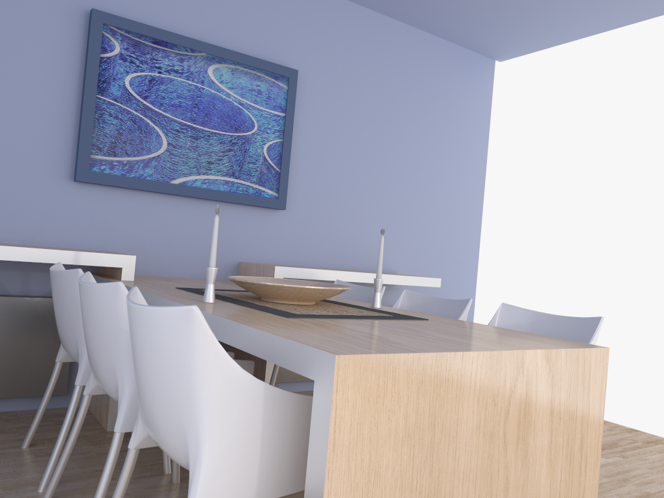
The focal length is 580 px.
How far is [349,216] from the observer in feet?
13.3

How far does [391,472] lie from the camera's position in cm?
125

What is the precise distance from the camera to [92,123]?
300 centimetres

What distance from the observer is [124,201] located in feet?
10.4

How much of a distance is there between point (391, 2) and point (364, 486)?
3.52 m

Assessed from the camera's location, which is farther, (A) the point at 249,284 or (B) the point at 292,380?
(B) the point at 292,380

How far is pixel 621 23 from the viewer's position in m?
3.96

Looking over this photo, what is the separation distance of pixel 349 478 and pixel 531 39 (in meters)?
4.07

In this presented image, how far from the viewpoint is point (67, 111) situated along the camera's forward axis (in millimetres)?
2999

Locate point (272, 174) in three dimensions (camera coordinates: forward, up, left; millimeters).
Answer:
(3615, 467, 373)

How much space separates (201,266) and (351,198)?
1191mm

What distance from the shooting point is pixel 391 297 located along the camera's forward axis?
4294 mm

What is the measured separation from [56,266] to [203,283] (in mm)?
833

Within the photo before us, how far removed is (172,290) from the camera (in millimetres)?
2424

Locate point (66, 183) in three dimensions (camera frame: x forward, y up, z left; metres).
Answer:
(3.01, 0.34, 1.39)

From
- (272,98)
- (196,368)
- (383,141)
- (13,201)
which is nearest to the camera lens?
(196,368)

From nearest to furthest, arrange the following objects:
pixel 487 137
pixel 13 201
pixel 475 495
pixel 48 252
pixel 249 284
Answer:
pixel 475 495
pixel 249 284
pixel 48 252
pixel 13 201
pixel 487 137

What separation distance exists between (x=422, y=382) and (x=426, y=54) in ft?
11.9

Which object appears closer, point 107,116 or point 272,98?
point 107,116

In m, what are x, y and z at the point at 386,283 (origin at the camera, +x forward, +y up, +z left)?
(3.66, -0.22, -0.34)

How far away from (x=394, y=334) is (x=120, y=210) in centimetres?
213

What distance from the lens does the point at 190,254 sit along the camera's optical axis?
11.2 feet

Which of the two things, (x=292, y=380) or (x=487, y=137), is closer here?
(x=292, y=380)
